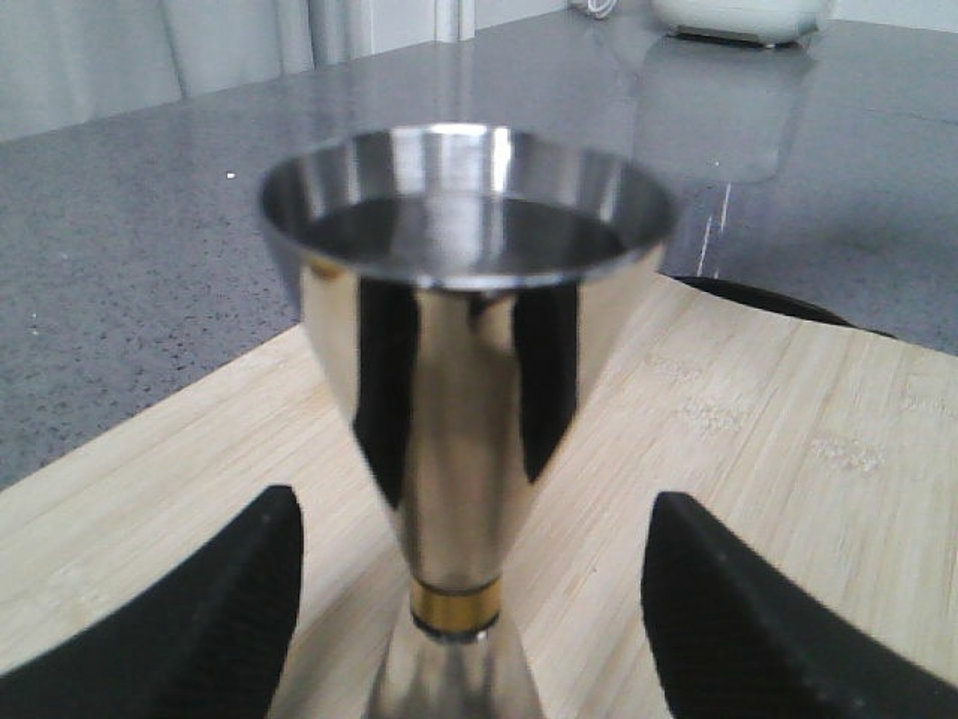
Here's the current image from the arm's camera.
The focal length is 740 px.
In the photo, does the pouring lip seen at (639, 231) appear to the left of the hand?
No
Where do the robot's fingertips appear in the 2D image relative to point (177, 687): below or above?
Above
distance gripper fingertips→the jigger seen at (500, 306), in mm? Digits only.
61
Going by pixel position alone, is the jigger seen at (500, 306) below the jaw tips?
No
